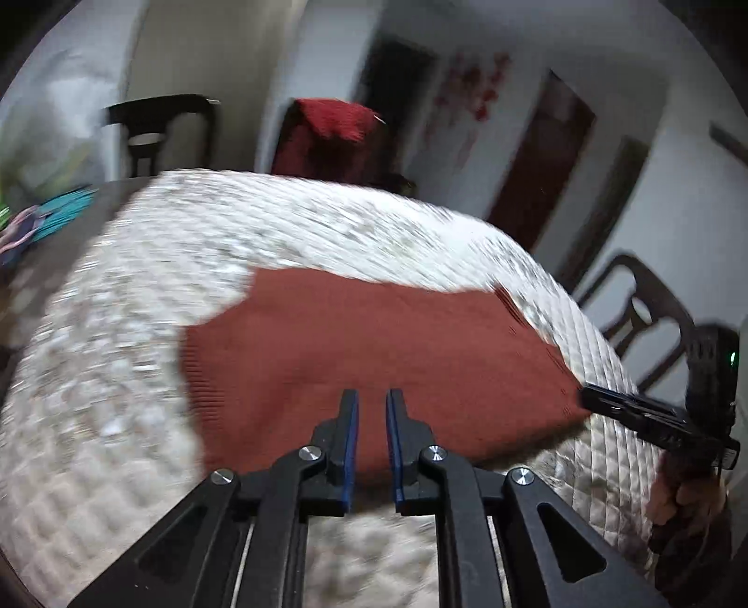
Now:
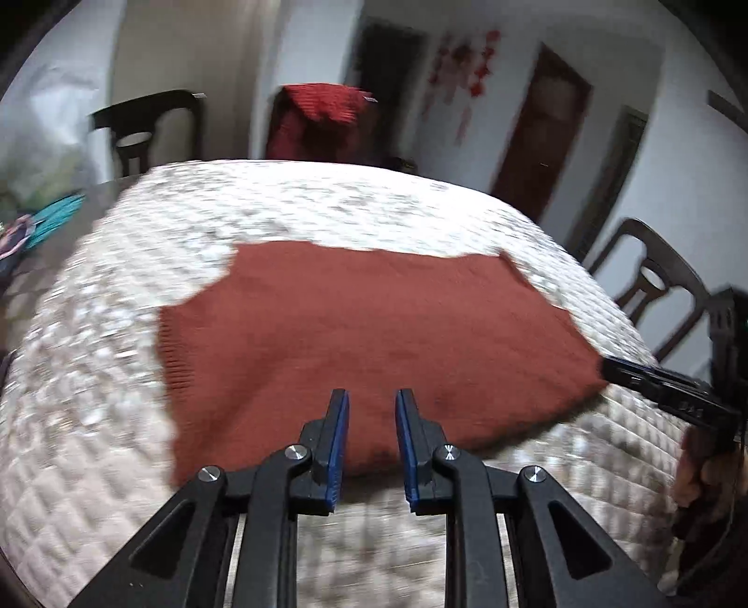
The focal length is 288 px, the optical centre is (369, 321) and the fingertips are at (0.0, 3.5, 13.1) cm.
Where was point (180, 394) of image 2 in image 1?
[204, 412]
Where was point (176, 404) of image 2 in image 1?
[200, 422]
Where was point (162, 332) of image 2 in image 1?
[185, 351]
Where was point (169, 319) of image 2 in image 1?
[191, 338]
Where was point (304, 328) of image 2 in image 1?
[317, 354]
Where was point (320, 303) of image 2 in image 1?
[333, 332]
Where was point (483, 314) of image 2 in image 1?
[479, 346]
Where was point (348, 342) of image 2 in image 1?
[357, 370]
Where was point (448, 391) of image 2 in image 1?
[445, 416]
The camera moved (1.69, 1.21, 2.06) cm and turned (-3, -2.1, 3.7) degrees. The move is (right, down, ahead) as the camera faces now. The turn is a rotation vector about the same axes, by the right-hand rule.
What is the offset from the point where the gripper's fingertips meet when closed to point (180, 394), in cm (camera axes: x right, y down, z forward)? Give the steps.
Match in image 1: (204, 412)
Lens distortion: too large to triangulate
Depth ≈ 12.8 cm
Right of the camera ≈ -10.3 cm
Down from the camera ≈ 3.9 cm
From the fingertips = (right, down, depth) − fingertips = (-10.3, 3.9, 12.8) − (0.0, 3.5, 13.1) = (-10.3, 0.4, -0.3) cm
If I closed now, would that point be between the fingertips? no
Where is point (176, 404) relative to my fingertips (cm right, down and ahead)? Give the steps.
Match in image 1: (200, 422)
Lens distortion: too large to triangulate
Depth ≈ 12.3 cm
Right of the camera ≈ -10.2 cm
Down from the camera ≈ 4.4 cm
From the fingertips = (right, down, depth) − fingertips = (-10.2, 4.4, 12.3) − (0.0, 3.5, 13.1) = (-10.2, 0.9, -0.8) cm
If I closed now, would that point be between the fingertips? no
